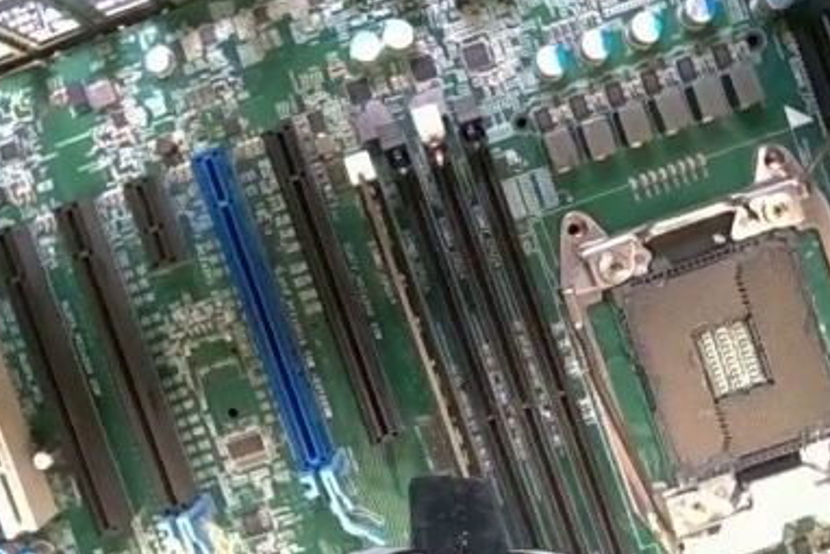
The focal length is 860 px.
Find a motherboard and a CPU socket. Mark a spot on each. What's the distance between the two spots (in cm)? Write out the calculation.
Motherboard: pixel (233, 383), depth ≈ 24.0 cm
CPU socket: pixel (735, 363), depth ≈ 23.2 cm
Gap in the image plane ≈ 13.8 cm
Depth gap = 24.0 - 23.2 = 0.8 cm
Total distance = √(gap in the image plane² + depth gap²) = √(13.8² + 0.8²) = 13.8 cm
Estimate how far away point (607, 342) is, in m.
0.234
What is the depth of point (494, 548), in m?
0.127
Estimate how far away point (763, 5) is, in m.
0.225
